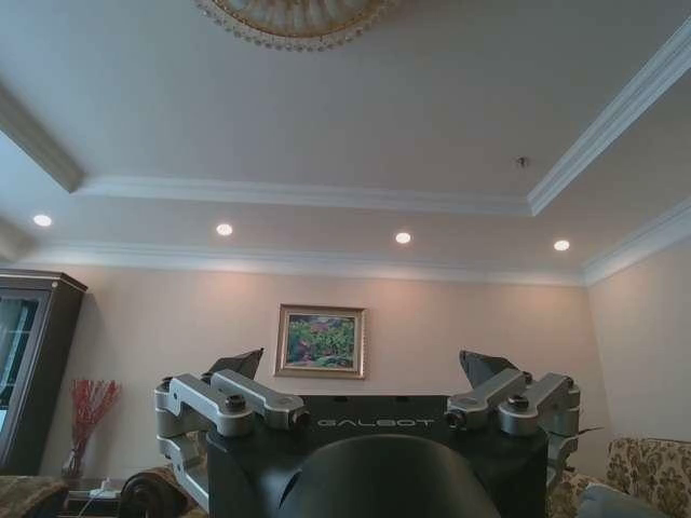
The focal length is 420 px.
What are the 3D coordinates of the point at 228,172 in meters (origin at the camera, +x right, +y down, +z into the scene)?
(-0.770, -0.611, 2.856)

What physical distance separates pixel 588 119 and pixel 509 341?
2.05 metres

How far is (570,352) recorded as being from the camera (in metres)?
3.70

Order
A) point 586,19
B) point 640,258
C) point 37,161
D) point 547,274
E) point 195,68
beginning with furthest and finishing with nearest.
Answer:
point 547,274
point 640,258
point 37,161
point 195,68
point 586,19

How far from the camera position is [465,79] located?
2039 mm

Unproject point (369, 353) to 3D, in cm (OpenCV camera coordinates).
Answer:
(23.5, 77.4, 358.0)

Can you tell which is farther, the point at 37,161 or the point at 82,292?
the point at 82,292

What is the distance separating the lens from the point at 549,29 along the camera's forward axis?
1.77 meters

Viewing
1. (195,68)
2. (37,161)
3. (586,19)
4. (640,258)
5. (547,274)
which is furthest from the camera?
(547,274)

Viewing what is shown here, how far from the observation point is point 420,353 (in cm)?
360.5

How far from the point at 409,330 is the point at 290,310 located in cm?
104.4

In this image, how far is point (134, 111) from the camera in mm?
2320

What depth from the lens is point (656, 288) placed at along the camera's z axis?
313.5 centimetres

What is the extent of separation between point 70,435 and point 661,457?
387.1 centimetres

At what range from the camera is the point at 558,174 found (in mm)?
2697

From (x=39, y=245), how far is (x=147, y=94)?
94.33 inches

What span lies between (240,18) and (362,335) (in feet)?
8.54

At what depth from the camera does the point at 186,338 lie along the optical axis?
354.1 cm

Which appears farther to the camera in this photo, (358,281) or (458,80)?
(358,281)

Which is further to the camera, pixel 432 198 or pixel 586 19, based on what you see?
pixel 432 198

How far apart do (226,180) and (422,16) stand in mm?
1738

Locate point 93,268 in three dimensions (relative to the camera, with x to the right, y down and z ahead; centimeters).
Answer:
(-220.4, 5.3, 370.8)

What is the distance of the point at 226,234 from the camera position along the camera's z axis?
3.54 meters
